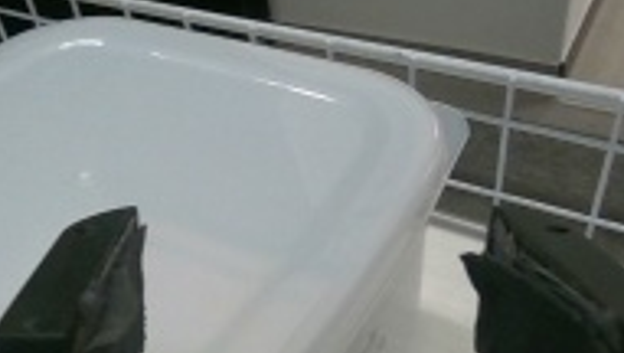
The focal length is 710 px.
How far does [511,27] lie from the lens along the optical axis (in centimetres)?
168.3

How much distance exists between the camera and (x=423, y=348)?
17.9 centimetres

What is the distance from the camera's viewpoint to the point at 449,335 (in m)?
0.182

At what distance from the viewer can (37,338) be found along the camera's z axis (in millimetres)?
61

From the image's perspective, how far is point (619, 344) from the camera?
0.071 meters

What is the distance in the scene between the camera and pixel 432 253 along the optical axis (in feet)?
0.669

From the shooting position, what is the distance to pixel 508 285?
0.302ft

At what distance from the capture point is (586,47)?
1.836 metres

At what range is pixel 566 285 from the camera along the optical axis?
8.1 centimetres
